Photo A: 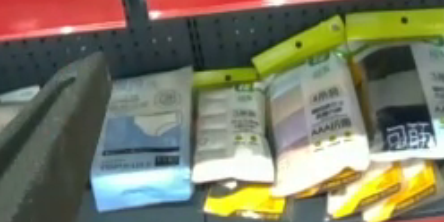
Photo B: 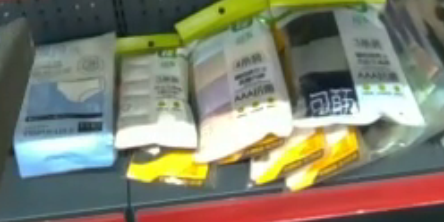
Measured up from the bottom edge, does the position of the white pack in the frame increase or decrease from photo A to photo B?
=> increase
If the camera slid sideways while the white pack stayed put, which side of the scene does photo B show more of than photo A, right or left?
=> right
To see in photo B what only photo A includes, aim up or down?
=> up
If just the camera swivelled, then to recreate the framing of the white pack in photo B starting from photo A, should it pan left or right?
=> right
